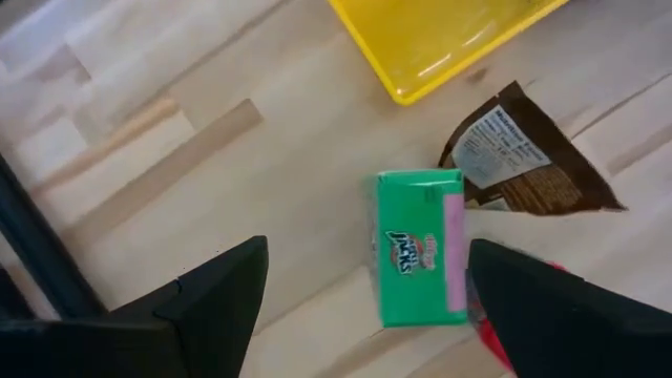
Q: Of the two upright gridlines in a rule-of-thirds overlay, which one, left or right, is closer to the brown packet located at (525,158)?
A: right
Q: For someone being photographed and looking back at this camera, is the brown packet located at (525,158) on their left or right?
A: left
